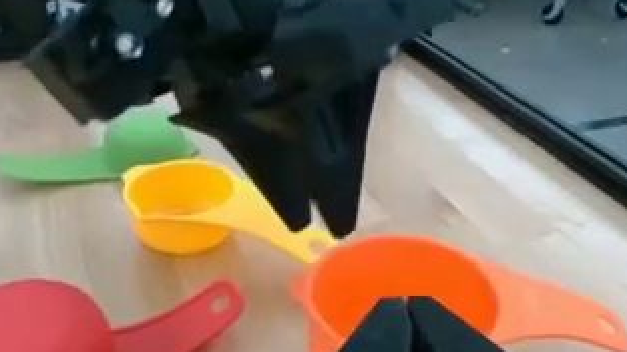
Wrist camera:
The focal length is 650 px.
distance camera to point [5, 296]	0.280 m
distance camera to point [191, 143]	0.480 m
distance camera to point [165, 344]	0.308 m
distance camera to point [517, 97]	0.552 m
